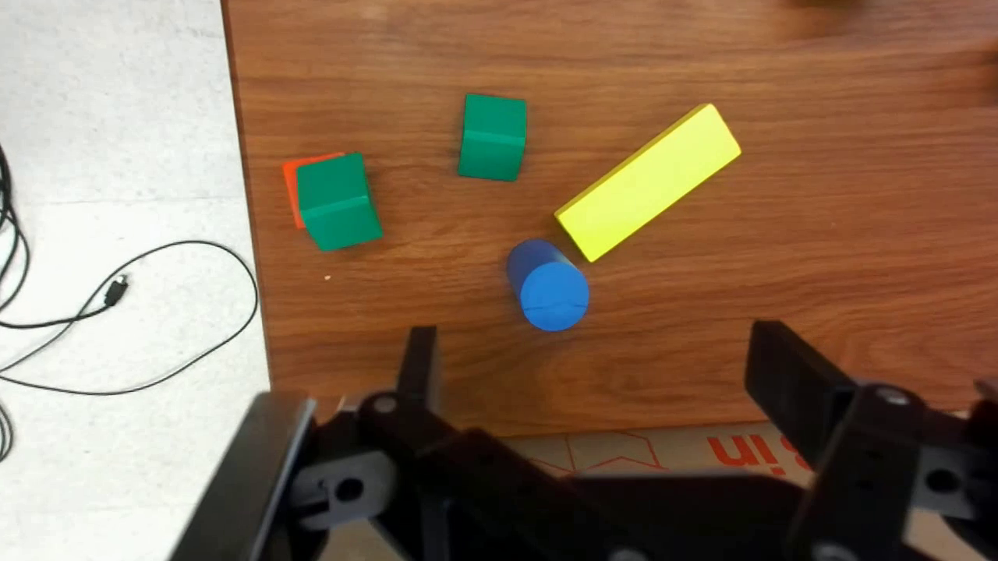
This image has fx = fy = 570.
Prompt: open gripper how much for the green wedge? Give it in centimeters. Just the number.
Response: 3.0

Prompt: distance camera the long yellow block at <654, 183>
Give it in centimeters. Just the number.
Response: 28.2

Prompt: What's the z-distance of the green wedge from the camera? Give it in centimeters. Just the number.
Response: 26.9

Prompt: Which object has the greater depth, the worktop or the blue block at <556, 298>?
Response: worktop

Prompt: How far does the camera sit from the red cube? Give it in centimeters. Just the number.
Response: 25.9

